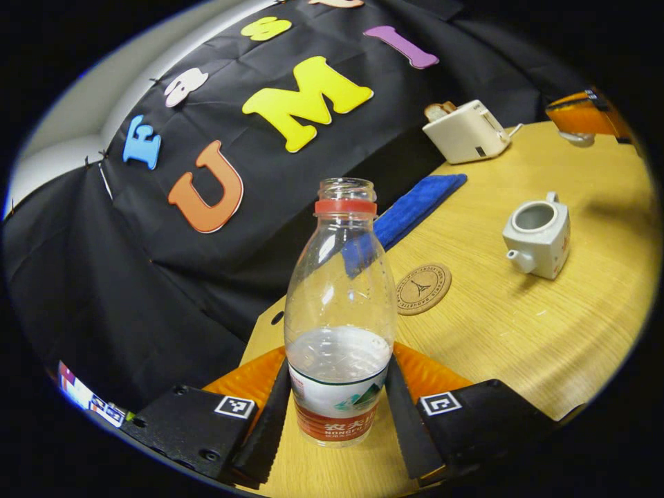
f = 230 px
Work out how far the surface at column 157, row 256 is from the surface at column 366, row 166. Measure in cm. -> ~78.4 cm
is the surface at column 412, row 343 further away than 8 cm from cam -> Yes
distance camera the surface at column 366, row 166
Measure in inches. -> ~22.1 in
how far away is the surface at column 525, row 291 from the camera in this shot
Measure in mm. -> ~138 mm
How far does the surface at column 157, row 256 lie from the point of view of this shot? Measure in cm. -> ~60.9 cm
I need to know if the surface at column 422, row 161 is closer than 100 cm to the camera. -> Yes
